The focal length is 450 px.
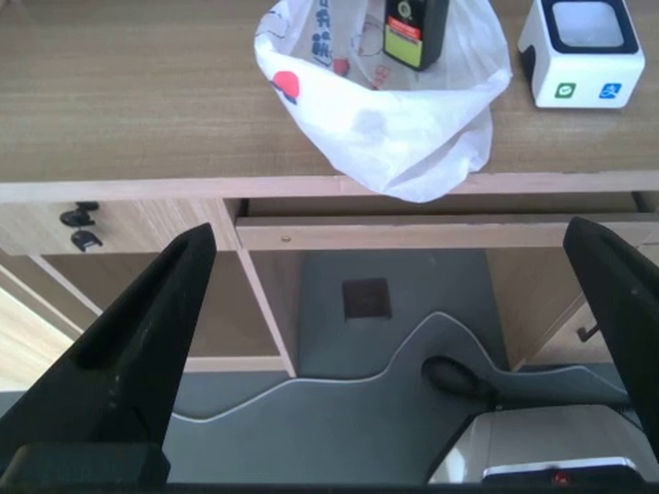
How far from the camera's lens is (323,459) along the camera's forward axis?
934mm

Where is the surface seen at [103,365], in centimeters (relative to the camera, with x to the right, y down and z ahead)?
(-4.3, 2.3, 8.8)

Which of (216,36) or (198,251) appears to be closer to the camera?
(198,251)

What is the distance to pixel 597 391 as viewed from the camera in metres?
0.984

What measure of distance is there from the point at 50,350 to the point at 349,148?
2.374 ft

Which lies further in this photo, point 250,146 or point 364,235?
point 364,235

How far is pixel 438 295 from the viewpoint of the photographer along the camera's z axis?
3.711 feet

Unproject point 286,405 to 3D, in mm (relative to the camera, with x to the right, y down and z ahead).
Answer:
(-93, 352, 998)

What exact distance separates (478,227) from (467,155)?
0.137m

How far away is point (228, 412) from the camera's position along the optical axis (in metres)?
0.997

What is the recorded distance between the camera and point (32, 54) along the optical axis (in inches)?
21.89

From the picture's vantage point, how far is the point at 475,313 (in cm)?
110.0

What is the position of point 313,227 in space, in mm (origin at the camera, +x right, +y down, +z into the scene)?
(-17, -22, 526)

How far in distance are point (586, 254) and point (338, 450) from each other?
36.51 inches

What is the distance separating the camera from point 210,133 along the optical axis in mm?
467

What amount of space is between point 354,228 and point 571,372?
77.9 centimetres

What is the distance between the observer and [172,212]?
49.9cm

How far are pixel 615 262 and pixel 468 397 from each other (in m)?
0.967

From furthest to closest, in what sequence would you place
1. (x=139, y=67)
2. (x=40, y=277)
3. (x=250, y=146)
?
(x=40, y=277)
(x=139, y=67)
(x=250, y=146)

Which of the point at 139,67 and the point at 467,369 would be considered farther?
the point at 467,369

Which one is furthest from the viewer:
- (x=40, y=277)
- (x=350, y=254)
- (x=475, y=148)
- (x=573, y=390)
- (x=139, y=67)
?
(x=350, y=254)

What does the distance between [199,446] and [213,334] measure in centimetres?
23.6

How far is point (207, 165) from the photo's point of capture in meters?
0.442
